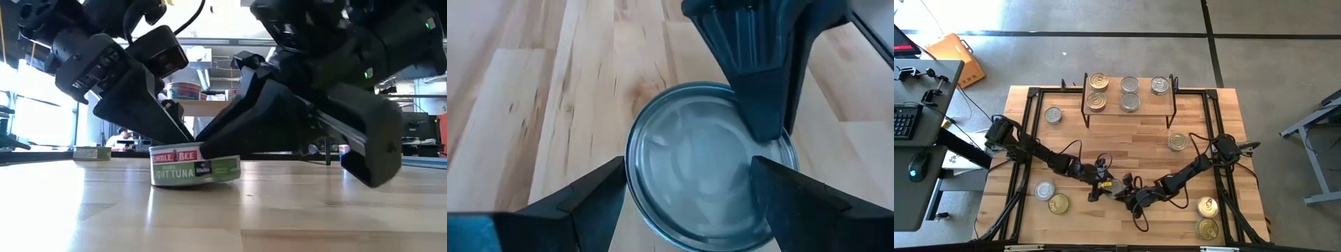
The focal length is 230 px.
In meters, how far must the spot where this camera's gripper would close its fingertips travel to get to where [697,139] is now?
0.014

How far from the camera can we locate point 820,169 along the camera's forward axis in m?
0.157

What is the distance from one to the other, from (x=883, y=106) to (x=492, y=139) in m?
0.304

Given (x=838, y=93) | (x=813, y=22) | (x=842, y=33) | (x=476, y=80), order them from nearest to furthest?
(x=813, y=22), (x=476, y=80), (x=838, y=93), (x=842, y=33)

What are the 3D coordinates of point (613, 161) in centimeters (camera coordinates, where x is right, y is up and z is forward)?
(-2.5, -1.4, 9.8)

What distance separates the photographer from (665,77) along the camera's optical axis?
0.591 feet

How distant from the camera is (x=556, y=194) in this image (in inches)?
2.65

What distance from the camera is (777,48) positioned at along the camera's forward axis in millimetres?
89

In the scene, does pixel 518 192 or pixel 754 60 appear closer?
pixel 754 60

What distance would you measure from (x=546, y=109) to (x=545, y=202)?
10.5 centimetres

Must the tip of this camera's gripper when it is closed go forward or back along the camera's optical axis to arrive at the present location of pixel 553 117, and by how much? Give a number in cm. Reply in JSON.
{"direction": "forward", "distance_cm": 3.8}

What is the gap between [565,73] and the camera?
0.550 ft

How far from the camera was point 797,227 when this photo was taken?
0.245ft

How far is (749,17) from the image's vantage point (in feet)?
0.274

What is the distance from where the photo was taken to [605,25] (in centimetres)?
20.2

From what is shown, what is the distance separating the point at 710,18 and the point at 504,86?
147 millimetres

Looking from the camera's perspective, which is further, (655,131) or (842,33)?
(842,33)

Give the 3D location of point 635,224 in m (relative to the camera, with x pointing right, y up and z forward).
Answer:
(-0.020, -0.052, 0.122)

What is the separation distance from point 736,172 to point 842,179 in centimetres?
10.0

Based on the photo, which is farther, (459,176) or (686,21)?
(686,21)

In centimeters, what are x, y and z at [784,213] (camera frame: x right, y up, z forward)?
(4.1, -3.1, 8.1)

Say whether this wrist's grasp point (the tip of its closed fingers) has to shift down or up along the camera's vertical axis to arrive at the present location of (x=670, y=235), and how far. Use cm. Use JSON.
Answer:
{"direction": "down", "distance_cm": 2.6}

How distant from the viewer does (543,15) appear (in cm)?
19.8

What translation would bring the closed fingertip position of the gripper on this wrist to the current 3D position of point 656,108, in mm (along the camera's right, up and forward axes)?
(-18, 29, 4)

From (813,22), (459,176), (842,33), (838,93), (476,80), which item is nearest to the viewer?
(813,22)

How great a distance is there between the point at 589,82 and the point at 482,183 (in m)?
0.089

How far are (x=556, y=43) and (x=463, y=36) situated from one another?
0.067m
